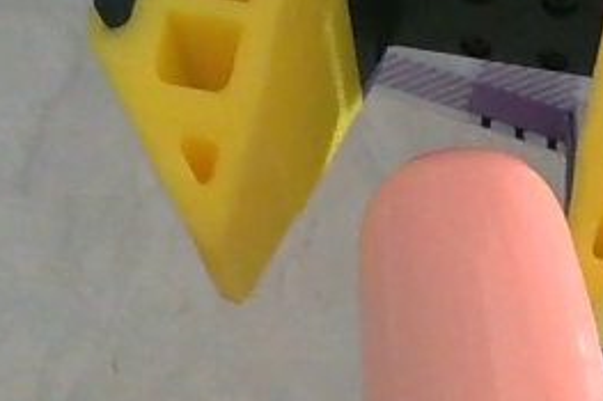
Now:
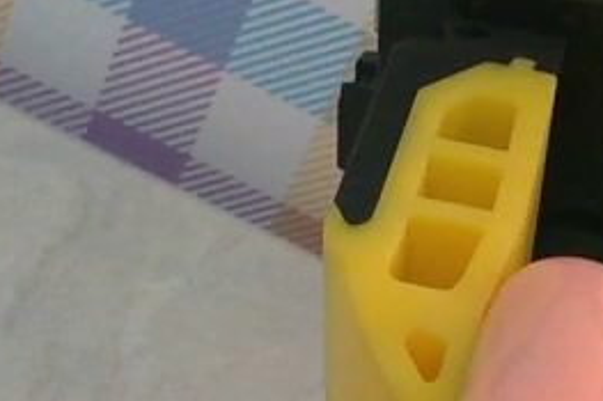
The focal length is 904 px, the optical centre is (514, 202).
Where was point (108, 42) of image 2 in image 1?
out of view
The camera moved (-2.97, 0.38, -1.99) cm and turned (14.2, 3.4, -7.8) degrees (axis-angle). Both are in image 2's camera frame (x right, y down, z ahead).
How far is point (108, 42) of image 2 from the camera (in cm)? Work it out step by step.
Same point in image 1: out of view, so can't triangulate
Depth ≈ 74.4 cm
